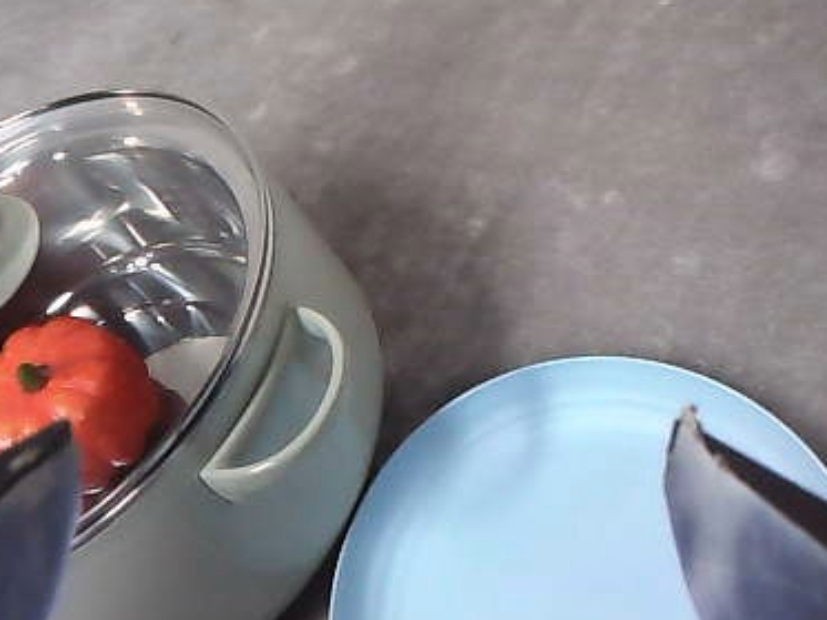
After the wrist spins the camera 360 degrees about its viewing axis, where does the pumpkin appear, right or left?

Left.

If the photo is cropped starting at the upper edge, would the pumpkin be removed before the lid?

No.

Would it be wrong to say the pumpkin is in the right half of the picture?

Yes.

